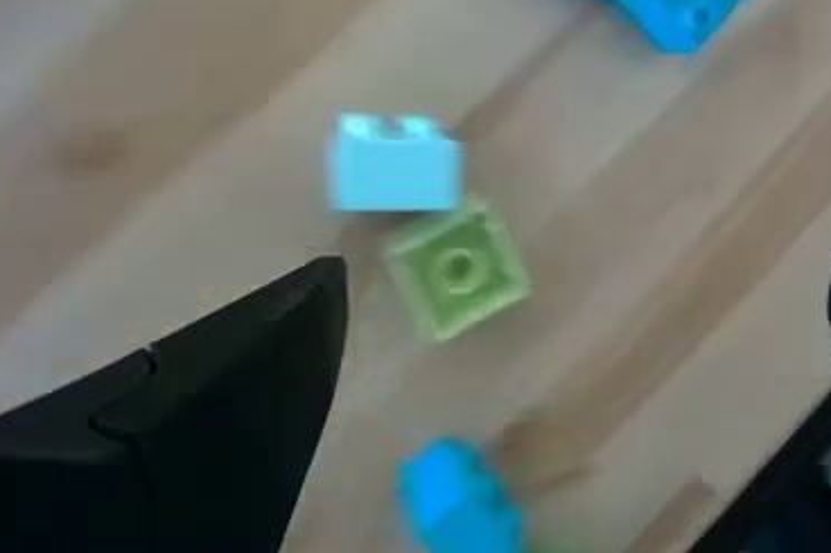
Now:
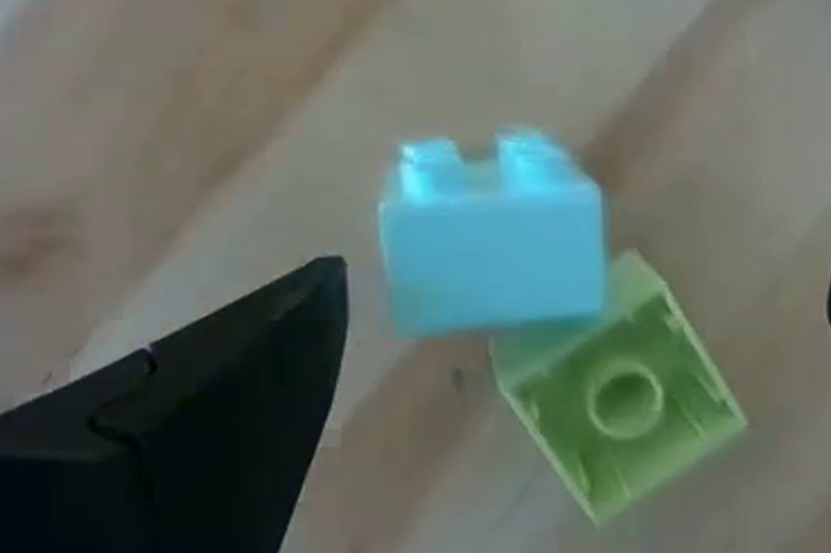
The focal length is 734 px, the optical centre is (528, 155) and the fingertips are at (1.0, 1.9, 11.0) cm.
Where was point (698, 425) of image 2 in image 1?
[504, 290]
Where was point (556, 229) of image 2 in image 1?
[434, 159]
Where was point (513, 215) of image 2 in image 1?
[412, 149]
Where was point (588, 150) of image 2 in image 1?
[454, 130]
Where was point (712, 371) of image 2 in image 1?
[513, 258]
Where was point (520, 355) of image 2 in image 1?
[405, 236]
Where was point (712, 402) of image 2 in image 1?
[511, 277]
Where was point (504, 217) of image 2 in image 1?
[407, 150]
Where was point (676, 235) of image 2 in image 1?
[501, 188]
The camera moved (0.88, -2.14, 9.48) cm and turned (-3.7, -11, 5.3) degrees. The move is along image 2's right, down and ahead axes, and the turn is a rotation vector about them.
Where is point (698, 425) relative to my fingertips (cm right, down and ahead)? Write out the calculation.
In image 1: (504, 290)
Lens distortion: small
Corrected for the turn = (504, 290) rotated by (3.7, 11, -5.3) degrees = (656, 238)
Parallax in y = 238 - 425 = -187 px
Pixels from centre = 238 - 155 = 83 px
Depth = (focal length * move down - pixels from centre * move ahead) / parallax = (734 * (-2.14) - 83 * 9.48) / (-187) = (-1570.76 - 786.84) / (-187) = -2357.6 / (-187) = 12.6 cm
Right of the camera = (x - centre x) * depth / focal length = (698 - 528) * 12.6 / 734 = 2.9 cm
Down from the camera = (y - centre y) * depth / focal length = (425 - 155) * 12.6 / 734 = 4.6 cm
From the fingertips = (right, down, depth) - fingertips = (2.9, 4.6, 12.6) - (1.0, 1.9, 11.0) = (1.9, 2.7, 1.6) cm
Between the fingers? no
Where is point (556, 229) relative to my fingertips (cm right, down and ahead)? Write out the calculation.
In image 1: (434, 159)
Lens distortion: small
Corrected for the turn = (434, 159) rotated by (3.7, 11, -5.3) degrees = (574, 114)
Parallax in y = 114 - 229 = -115 px
Pixels from centre = 114 - 155 = -41 px
Depth = (focal length * move down - pixels from centre * move ahead) / parallax = (734 * (-2.14) - (-41) * 9.48) / (-115) = (-1570.76 - (-388.68)) / (-115) = -1182.08 / (-115) = 10.3 cm
Right of the camera = (x - centre x) * depth / focal length = (556 - 528) * 10.3 / 734 = 0.4 cm
Down from the camera = (y - centre y) * depth / focal length = (229 - 155) * 10.3 / 734 = 1.0 cm
From the fingertips = (right, down, depth) - fingertips = (0.4, 1.0, 10.3) - (1.0, 1.9, 11.0) = (-0.6, -0.9, -0.7) cm
Between the fingers? maybe
